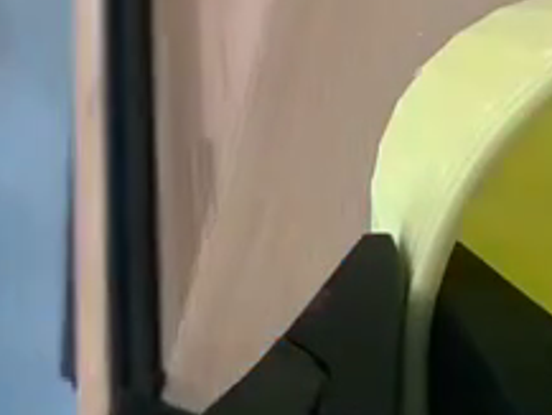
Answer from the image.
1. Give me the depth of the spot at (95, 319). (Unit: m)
About 0.412 metres.
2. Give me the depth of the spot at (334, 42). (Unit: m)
About 0.246 metres.
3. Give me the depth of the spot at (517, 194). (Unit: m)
About 0.147 metres.
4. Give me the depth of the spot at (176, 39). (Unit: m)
About 0.442 metres.
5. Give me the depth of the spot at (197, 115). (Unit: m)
About 0.436 metres.
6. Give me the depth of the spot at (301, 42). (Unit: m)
About 0.250 metres.
